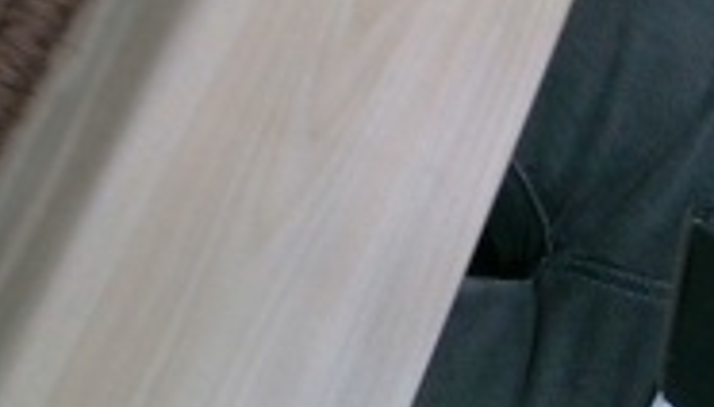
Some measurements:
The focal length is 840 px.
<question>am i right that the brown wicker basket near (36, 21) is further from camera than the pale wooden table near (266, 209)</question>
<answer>No</answer>
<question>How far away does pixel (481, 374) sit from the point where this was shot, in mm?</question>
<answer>About 386 mm</answer>
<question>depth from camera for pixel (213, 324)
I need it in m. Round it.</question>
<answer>About 0.25 m</answer>
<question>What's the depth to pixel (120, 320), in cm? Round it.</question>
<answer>About 24 cm</answer>
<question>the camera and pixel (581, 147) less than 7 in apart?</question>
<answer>No</answer>
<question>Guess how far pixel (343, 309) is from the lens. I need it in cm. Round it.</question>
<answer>About 27 cm</answer>
